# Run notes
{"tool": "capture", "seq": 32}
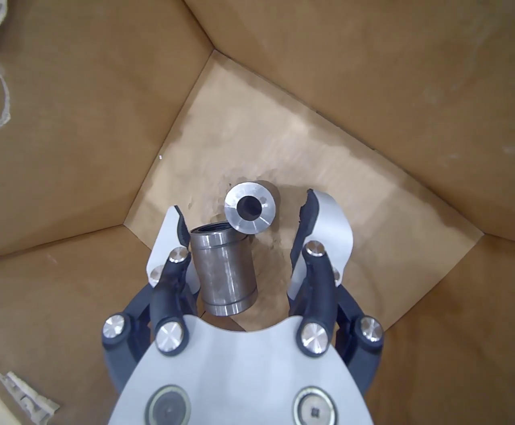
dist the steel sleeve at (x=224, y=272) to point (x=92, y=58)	16.1 cm
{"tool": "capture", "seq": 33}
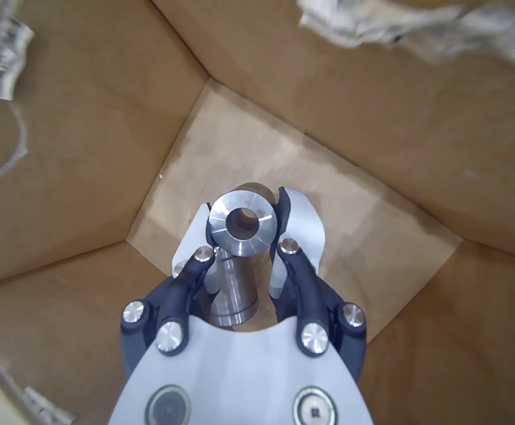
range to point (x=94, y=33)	9.4 cm
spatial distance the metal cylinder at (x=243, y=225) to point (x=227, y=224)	1.3 cm
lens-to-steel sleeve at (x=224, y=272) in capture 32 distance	14.7 cm
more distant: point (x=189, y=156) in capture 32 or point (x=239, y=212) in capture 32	point (x=189, y=156) in capture 32
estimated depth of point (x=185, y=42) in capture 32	14.6 cm
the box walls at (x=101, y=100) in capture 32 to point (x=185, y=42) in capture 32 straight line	8.0 cm
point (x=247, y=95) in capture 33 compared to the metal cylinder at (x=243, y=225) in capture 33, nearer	the metal cylinder at (x=243, y=225) in capture 33
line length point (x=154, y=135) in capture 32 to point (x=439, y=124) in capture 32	20.8 cm
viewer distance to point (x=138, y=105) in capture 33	14.6 cm
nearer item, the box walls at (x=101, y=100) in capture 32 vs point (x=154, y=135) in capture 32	the box walls at (x=101, y=100) in capture 32
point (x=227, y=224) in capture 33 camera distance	10.2 cm
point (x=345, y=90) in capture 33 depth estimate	8.1 cm
